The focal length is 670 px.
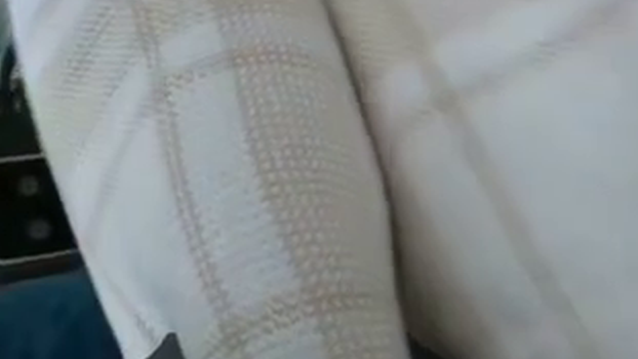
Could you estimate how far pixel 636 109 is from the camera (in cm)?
10.5

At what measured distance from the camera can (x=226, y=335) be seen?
0.264ft

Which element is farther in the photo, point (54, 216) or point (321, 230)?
point (54, 216)

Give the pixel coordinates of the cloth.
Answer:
[394, 78]

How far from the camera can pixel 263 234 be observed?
0.086m

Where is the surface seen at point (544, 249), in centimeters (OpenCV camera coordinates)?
(3.6, 1.1, 11.1)

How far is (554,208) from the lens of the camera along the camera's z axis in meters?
0.112

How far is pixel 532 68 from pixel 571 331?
0.042 meters

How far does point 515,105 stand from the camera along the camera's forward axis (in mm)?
115

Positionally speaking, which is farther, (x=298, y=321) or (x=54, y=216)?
(x=54, y=216)

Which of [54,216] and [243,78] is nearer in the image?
[243,78]

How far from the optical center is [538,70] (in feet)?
0.375

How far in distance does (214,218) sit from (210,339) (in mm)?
16

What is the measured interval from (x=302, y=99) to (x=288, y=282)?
0.095 feet

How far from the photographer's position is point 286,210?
8.8 cm

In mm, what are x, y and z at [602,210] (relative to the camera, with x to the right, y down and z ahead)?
(43, 5, 109)

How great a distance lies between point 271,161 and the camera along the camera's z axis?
9.1 centimetres
